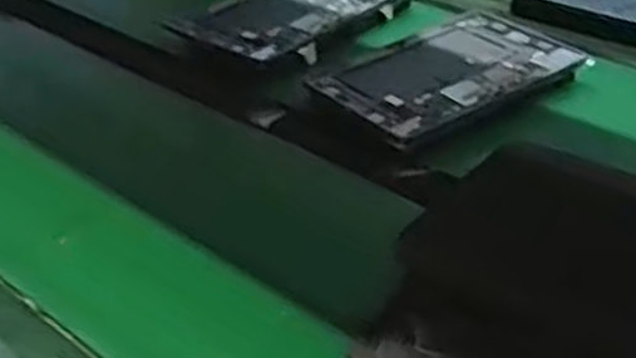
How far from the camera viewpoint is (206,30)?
120.9cm

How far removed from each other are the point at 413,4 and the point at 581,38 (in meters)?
0.26

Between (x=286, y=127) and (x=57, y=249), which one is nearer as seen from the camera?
(x=57, y=249)

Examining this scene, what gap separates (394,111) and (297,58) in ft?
0.64

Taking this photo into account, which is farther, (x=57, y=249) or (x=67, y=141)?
(x=67, y=141)

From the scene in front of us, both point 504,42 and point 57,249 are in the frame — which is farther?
point 504,42

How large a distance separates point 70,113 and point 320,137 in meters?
0.63

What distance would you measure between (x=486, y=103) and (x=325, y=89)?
0.17m

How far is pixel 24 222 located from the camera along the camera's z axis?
88.1 cm

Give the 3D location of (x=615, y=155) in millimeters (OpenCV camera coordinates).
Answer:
(282, -23, 881)

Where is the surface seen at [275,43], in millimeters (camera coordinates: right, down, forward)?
(-51, -163, 1133)

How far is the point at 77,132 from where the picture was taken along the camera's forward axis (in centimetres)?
144.5

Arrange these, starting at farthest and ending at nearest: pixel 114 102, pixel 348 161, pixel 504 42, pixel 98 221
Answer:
pixel 114 102 → pixel 504 42 → pixel 348 161 → pixel 98 221

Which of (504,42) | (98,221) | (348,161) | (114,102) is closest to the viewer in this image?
(98,221)

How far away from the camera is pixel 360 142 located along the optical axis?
947 mm

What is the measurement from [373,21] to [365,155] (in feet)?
1.15

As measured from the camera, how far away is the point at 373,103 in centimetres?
98.1

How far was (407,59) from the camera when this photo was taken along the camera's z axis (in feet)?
3.48

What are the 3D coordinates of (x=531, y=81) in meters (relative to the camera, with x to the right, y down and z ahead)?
(0.229, -0.105, 1.001)

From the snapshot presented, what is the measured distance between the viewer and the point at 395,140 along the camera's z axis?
93.1 cm

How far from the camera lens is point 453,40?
3.600ft

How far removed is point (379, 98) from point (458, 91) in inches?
3.30

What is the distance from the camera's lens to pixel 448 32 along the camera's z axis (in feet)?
3.66
